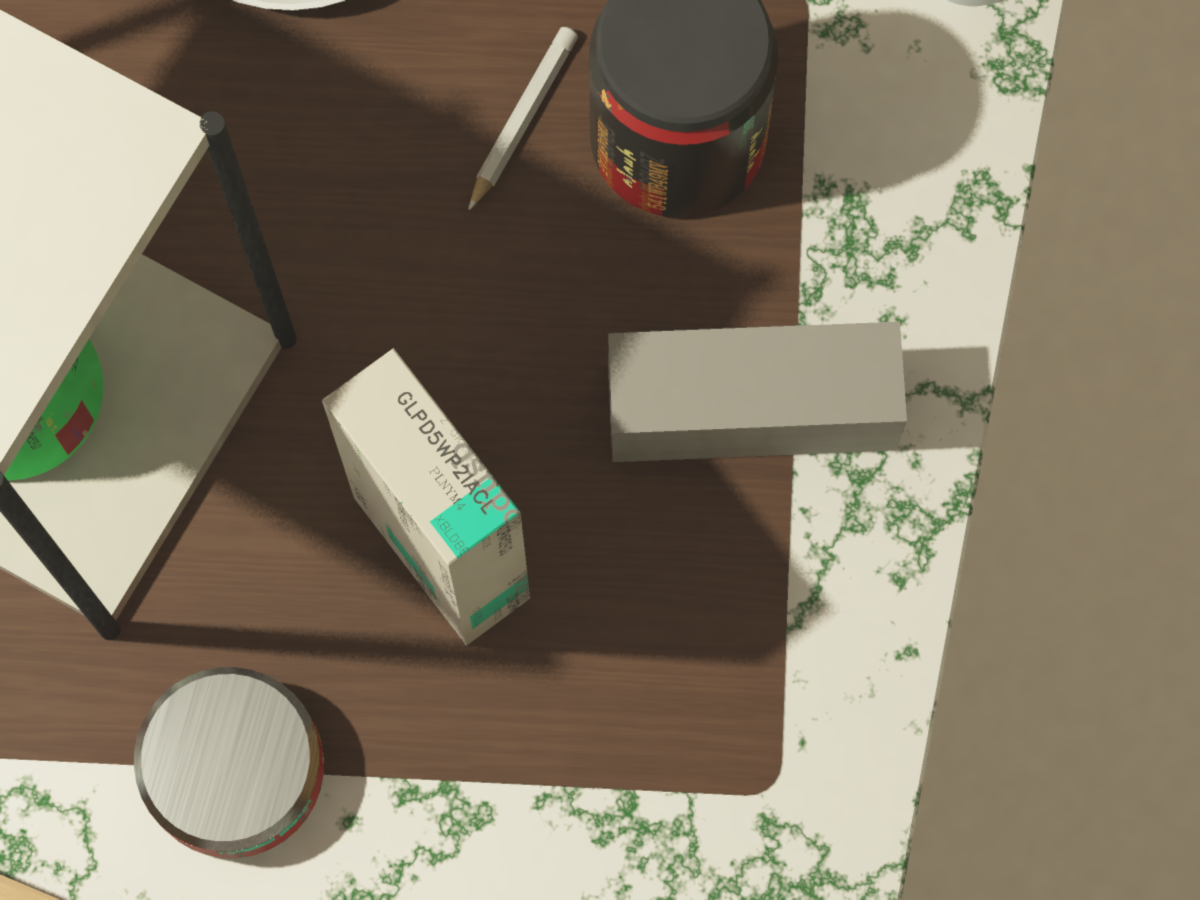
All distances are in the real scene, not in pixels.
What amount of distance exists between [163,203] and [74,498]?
30.1cm

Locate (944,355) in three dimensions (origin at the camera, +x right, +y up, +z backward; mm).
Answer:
(166, 46, -1530)

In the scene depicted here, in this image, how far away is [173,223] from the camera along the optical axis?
154.6cm

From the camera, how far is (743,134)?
4.773ft

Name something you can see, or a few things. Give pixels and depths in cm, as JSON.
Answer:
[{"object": "pencil", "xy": [523, 112], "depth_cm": 155.0}, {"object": "can", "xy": [229, 762], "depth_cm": 144.6}]

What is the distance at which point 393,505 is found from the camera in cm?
136.1

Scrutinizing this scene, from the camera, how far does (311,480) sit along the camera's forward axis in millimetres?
1514

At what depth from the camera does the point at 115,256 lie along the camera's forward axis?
122.6cm

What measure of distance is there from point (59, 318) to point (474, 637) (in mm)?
338

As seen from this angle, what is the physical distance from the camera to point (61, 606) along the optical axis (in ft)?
4.919

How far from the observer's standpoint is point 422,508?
4.347 feet

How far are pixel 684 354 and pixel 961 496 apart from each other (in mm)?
155

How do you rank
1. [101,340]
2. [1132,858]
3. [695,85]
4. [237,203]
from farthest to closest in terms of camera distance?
[1132,858], [101,340], [695,85], [237,203]

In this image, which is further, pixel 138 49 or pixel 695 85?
pixel 138 49

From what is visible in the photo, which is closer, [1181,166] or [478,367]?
[478,367]

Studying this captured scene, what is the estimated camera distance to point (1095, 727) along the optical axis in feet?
7.466

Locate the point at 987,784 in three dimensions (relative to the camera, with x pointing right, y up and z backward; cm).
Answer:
(27.7, -23.9, -226.6)

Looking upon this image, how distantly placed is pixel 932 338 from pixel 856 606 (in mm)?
138
